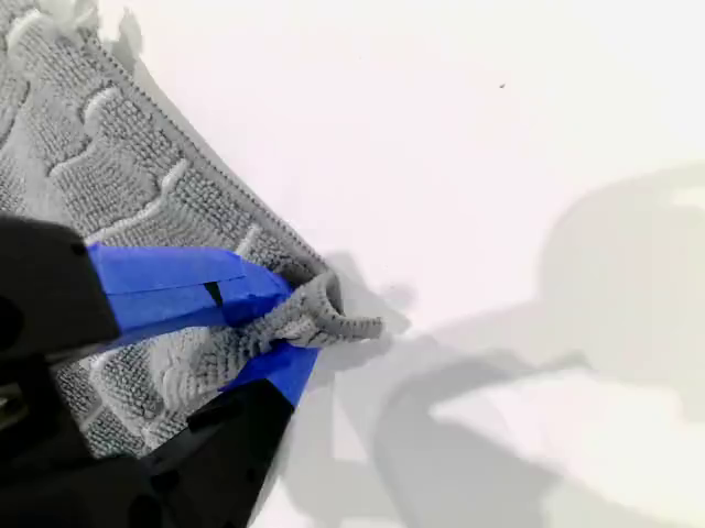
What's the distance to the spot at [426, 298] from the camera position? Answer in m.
Approximately 0.140 metres
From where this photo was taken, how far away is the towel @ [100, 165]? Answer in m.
Approximately 0.156 metres
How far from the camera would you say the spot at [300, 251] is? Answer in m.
Approximately 0.143 metres
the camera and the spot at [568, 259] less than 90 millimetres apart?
Nope
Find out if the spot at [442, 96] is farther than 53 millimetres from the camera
Yep
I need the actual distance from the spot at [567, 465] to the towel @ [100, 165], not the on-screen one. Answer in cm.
Approximately 16.3 centimetres
